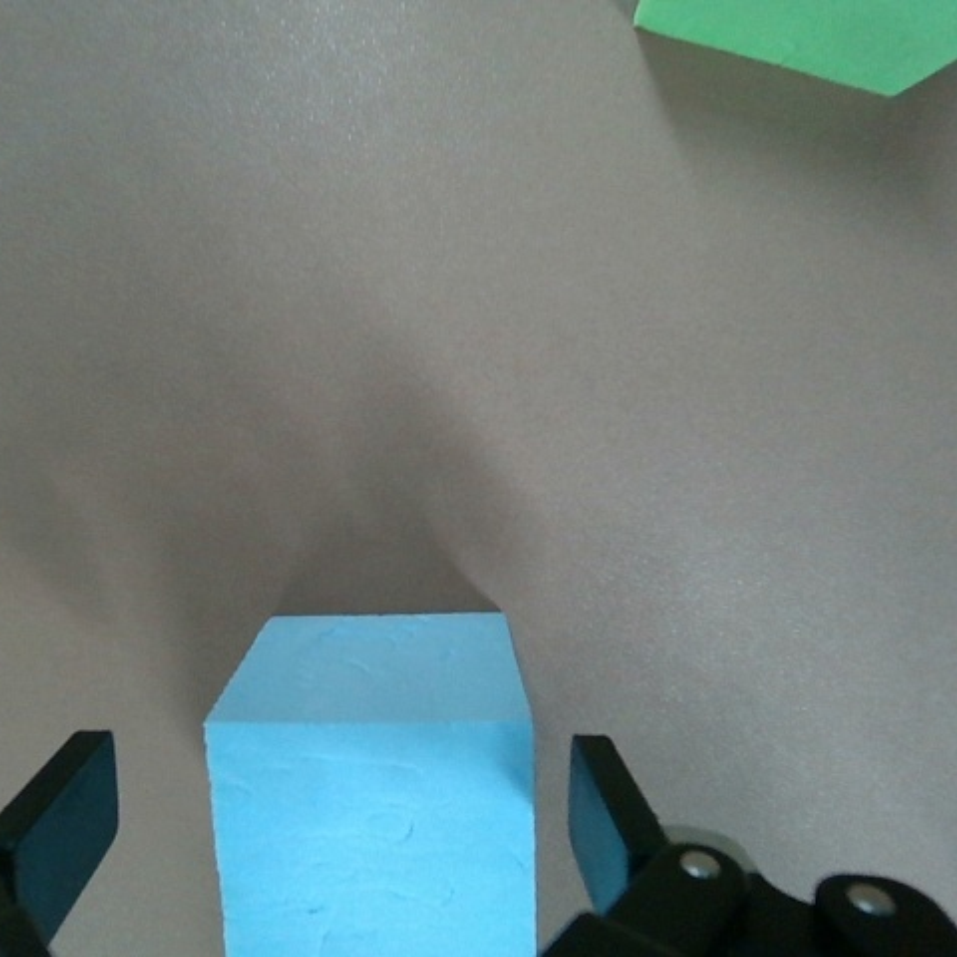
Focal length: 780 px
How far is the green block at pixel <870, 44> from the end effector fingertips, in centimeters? 18.4 cm
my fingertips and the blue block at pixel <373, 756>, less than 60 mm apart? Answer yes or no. yes
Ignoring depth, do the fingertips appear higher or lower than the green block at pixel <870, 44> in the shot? lower
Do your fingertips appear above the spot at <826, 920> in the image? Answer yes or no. yes
